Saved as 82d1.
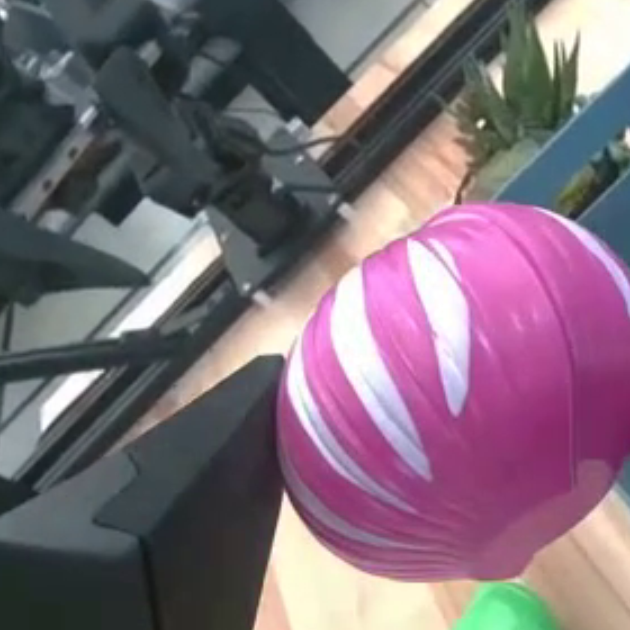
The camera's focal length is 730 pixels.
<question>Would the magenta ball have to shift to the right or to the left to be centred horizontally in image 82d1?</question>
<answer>left</answer>
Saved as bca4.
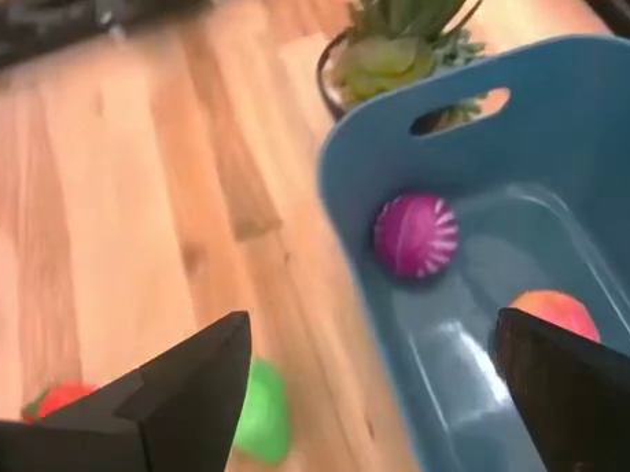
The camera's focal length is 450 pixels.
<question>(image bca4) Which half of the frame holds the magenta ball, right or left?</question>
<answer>right</answer>
